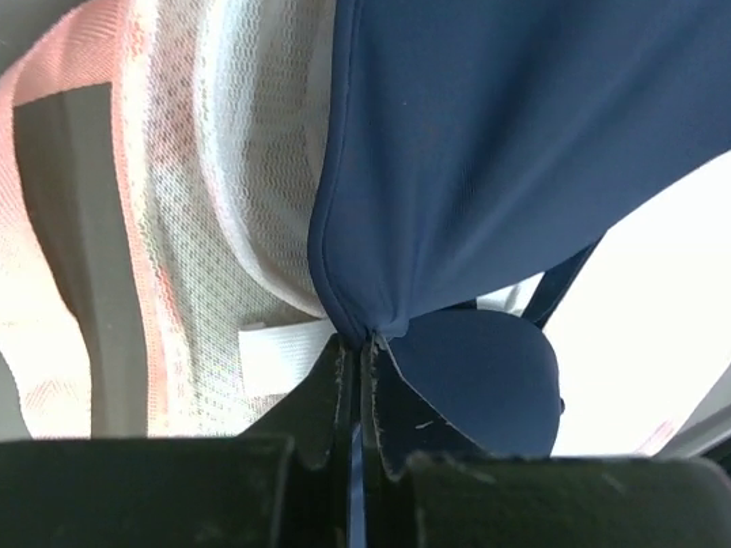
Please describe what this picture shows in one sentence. A dark gripper holds the edge of a navy blue fabric item, with a pale pink, white and grey textured fabric and a plain white surface or material nearby.
At what distance from the camera does the blue fabric at (510,131) appear (mm)? A rough figure will do. 148 millimeters.
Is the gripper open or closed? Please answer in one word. Closed
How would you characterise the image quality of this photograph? The image is somewhat soft, with very bright, washed-out white areas.
